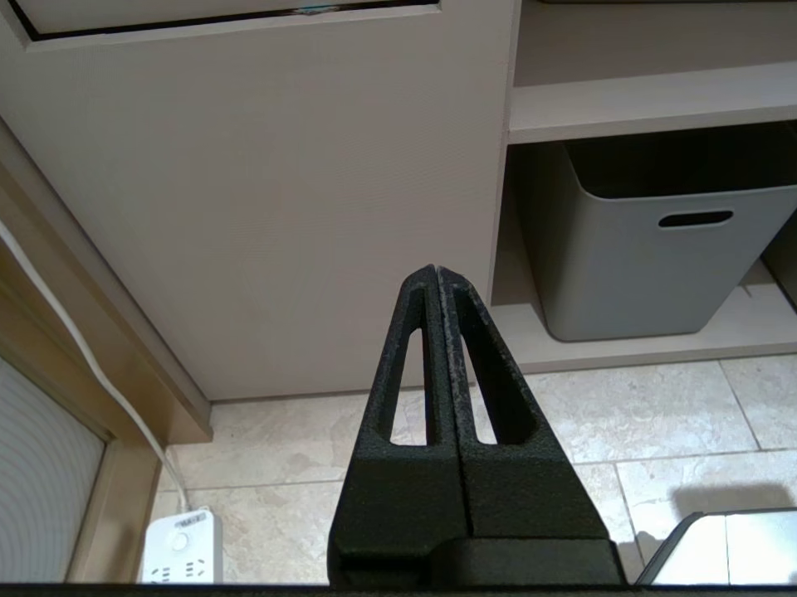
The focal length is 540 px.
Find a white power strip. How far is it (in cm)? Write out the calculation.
Location: (184, 536)
Edges: (144, 546), (221, 546)
Size in the image = 221 − 144 = 77 px
Real size ≈ 9.8 cm
Depth = focal length × real size ÷ size in the image = 540 × 9.8 ÷ 77 = 68.7 cm
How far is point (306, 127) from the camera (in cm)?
45.1
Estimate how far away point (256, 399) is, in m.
0.85
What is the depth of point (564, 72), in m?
0.53
